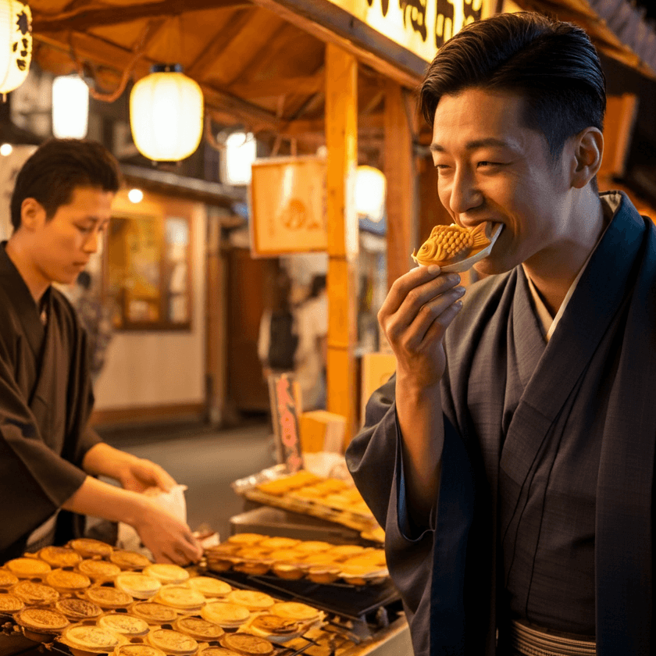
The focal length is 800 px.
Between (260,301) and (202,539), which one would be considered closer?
(202,539)

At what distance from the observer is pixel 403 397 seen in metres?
2.01

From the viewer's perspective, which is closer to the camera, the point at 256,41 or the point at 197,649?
the point at 197,649

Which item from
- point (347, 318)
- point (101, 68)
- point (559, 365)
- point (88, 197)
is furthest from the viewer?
point (101, 68)

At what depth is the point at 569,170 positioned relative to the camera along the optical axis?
1834mm

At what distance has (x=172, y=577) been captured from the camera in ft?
9.08

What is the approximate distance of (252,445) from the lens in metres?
13.9

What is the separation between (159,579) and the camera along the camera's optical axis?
2.74 metres

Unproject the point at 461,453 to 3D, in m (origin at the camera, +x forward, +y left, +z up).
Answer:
(2.06, -0.35, -0.33)

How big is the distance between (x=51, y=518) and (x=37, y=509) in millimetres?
533

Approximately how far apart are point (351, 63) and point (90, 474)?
3159 millimetres

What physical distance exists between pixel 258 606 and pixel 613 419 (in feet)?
4.53

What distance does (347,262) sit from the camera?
17.2ft

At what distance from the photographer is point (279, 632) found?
94.0 inches

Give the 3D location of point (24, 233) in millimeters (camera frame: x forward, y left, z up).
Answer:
(3373, 1264, 392)

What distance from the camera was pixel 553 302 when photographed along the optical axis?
206 cm

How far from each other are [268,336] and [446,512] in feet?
33.0

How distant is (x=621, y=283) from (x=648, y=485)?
1.66ft

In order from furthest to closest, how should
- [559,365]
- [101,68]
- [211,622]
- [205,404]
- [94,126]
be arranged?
[205,404] > [94,126] > [101,68] > [211,622] > [559,365]

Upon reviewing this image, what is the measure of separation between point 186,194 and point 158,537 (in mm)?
12096

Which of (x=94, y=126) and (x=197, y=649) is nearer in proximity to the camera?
(x=197, y=649)

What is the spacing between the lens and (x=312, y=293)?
12608 millimetres

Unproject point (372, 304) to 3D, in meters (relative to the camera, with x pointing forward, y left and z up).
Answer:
(18.55, -1.03, 0.56)
